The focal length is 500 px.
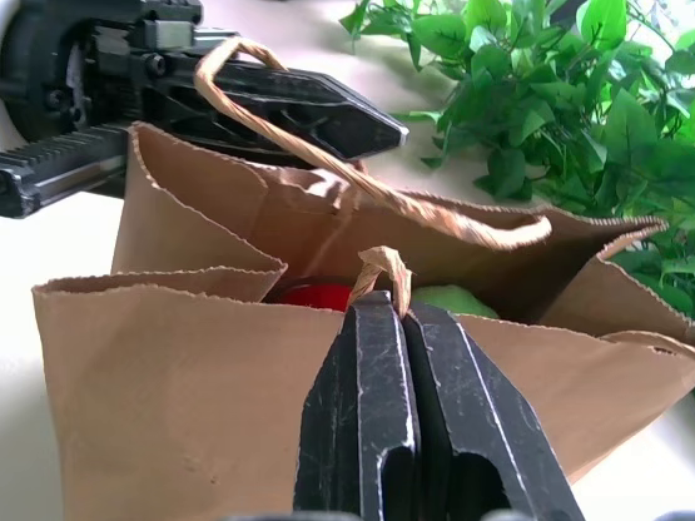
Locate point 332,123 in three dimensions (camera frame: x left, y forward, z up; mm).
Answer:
(4, 147, 41)

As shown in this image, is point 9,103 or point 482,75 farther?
point 482,75

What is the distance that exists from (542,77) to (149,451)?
1.395ft

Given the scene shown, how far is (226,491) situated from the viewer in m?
0.157

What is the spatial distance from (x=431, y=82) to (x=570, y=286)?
416 millimetres

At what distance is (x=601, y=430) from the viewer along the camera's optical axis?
7.26 inches

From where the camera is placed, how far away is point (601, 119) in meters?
0.415

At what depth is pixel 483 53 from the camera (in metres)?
0.422

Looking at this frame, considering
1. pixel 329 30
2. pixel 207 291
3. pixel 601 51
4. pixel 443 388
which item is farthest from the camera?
pixel 329 30

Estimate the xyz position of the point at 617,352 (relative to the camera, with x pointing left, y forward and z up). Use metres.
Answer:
(-0.083, 0.149, -0.028)

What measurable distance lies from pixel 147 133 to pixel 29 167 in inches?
1.13

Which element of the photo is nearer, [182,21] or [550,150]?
[182,21]

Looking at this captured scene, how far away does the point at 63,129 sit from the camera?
0.145 m

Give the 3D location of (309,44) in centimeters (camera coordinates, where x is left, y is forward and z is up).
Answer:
(4.0, 52.9, 23.4)

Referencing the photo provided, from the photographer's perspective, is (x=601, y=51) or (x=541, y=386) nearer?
(x=541, y=386)

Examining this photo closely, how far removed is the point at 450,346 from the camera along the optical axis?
0.244 feet

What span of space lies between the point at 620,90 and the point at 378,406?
420 millimetres

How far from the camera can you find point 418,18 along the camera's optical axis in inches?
19.96

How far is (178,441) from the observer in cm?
13.5

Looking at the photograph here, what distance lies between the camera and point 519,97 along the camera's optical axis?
43.4 centimetres

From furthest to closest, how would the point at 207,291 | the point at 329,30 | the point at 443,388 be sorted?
the point at 329,30 → the point at 207,291 → the point at 443,388

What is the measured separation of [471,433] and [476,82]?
0.419 m

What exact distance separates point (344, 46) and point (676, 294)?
41.1 cm
